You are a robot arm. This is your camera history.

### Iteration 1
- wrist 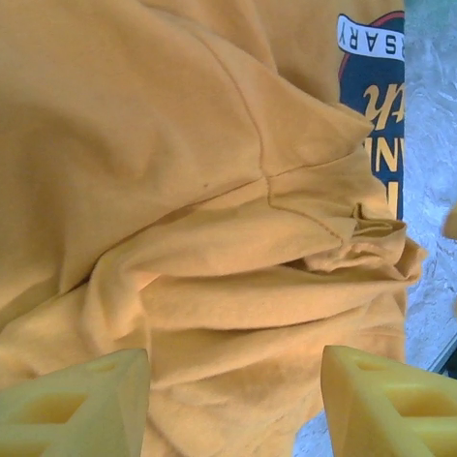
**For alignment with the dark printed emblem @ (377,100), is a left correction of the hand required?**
No

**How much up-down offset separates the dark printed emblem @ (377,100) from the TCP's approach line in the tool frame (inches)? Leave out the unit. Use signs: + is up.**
1.6


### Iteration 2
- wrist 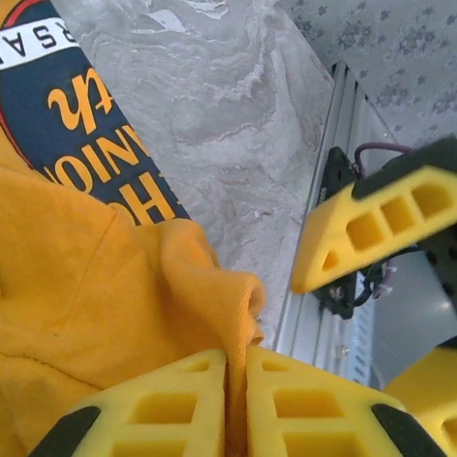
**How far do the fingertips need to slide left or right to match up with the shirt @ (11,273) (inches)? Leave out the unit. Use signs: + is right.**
-3.0


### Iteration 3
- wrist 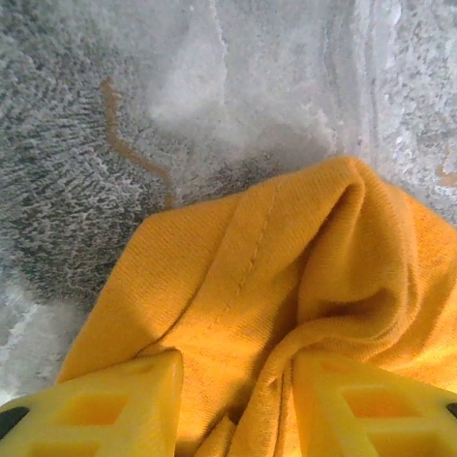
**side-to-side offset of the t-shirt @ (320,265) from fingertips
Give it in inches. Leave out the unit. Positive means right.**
0.7


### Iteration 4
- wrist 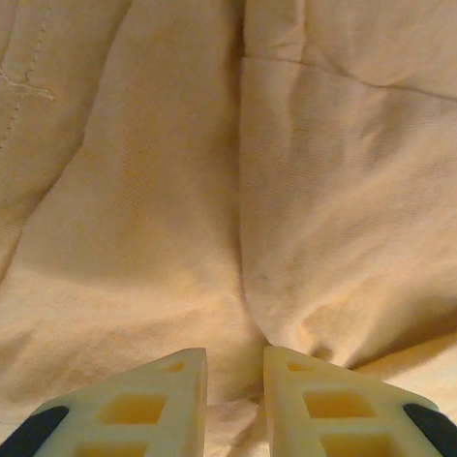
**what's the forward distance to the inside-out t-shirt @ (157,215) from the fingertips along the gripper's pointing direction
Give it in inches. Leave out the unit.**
0.9

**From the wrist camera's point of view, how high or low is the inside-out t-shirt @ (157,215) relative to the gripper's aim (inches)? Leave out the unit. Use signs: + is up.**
1.2

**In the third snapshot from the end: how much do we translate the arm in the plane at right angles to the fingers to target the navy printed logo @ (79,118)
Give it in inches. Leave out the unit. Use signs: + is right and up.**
[-3.3, 1.4]

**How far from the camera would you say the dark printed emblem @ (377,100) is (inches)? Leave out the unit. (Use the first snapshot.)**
9.5

